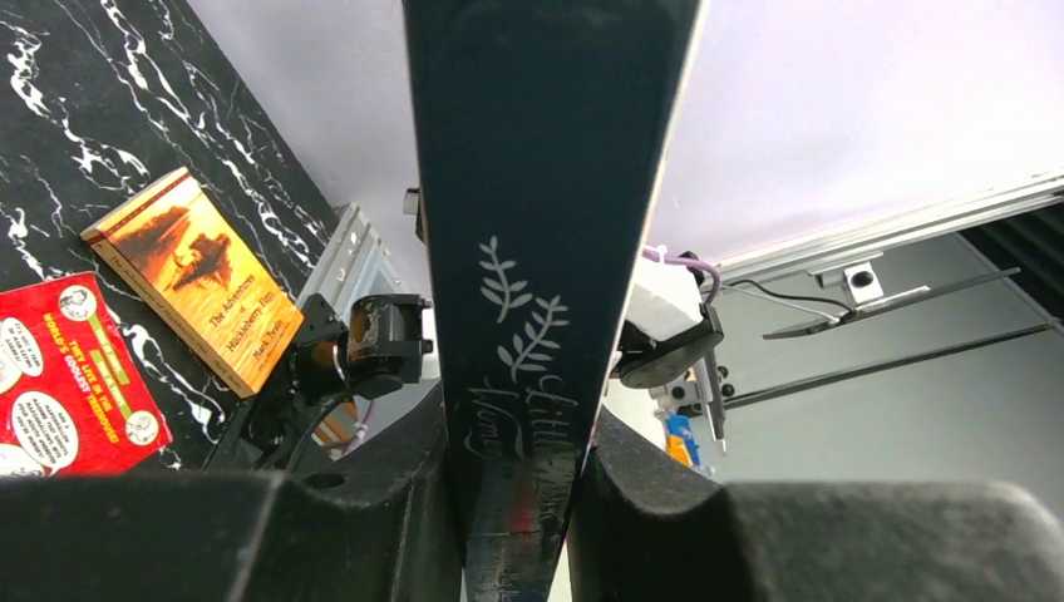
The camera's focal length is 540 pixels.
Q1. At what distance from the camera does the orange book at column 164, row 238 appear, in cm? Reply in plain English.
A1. Measured from the camera, the orange book at column 164, row 238 is 42.3 centimeters away.

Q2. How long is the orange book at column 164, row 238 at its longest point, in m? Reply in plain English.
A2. The longest visible dimension of the orange book at column 164, row 238 is 0.176 meters.

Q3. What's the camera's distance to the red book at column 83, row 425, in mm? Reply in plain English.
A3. From the lens, the red book at column 83, row 425 is about 331 millimeters away.

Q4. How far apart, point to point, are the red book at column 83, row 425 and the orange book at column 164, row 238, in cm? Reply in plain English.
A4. Measured point to point, the red book at column 83, row 425 and the orange book at column 164, row 238 are 15.7 centimeters apart.

